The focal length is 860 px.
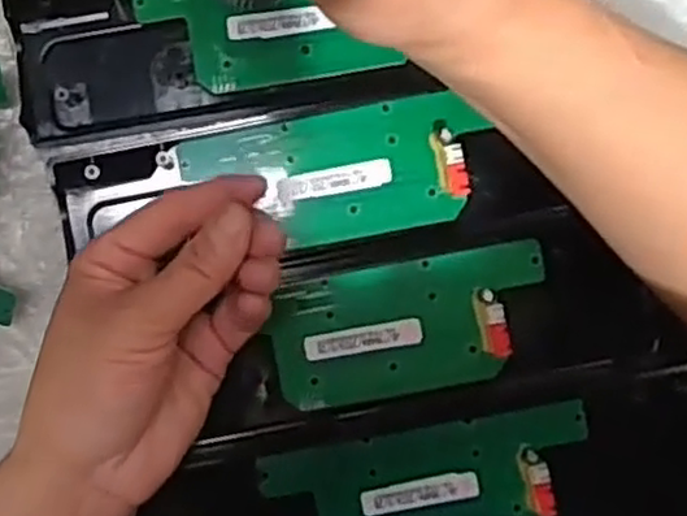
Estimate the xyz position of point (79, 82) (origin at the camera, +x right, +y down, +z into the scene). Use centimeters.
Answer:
(-11.6, -7.7, 36.4)

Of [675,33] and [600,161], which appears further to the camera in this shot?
[675,33]

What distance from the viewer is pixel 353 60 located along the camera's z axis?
37.4cm

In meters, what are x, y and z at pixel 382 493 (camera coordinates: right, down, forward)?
(0.014, 0.099, 0.382)

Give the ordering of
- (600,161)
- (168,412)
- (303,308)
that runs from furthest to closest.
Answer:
(303,308) → (168,412) → (600,161)

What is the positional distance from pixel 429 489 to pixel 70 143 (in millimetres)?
213

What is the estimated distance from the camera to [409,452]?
384 mm

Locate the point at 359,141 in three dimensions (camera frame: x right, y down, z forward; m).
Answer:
(0.006, -0.051, 0.376)

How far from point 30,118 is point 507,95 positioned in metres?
0.21

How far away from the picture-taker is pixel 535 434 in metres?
0.39

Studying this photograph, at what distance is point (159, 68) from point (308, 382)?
151 millimetres

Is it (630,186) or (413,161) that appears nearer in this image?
(630,186)

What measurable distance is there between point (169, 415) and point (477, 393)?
0.14 m

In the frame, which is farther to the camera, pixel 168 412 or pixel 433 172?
pixel 433 172

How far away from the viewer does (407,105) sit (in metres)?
0.38

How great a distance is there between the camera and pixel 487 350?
38.0 cm

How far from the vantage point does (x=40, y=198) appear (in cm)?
36.0

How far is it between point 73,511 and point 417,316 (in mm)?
165

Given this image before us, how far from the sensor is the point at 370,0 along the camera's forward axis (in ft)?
0.67

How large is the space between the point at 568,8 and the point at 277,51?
15.5 centimetres

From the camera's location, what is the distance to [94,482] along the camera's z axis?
0.942ft

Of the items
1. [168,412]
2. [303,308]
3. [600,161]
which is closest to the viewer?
[600,161]

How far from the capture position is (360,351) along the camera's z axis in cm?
37.8
